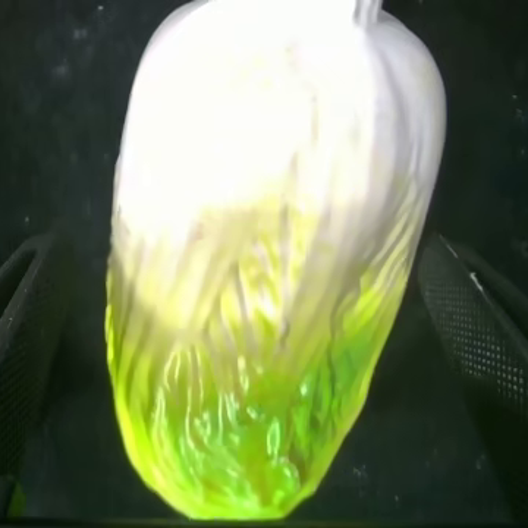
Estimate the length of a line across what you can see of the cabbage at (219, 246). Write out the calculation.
Real size ≈ 7.5 cm
Edge pixels: (112, 226), (407, 282)
Apparent size = √((407 − 112)² + (282 − 226)²) = 300 px
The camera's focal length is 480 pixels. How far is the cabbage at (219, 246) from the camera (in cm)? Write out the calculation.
Distance = focal length × real size / apparent size = 480 × 7.5 / 300 = 12.0 cm
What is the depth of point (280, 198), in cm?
10.2
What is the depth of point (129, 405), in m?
0.13
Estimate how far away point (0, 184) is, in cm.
16.9
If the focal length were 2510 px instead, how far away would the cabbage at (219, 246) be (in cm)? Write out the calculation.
Distance = focal length × real size / apparent size = 2510 × 7.5 / 300 = 62.8 cm
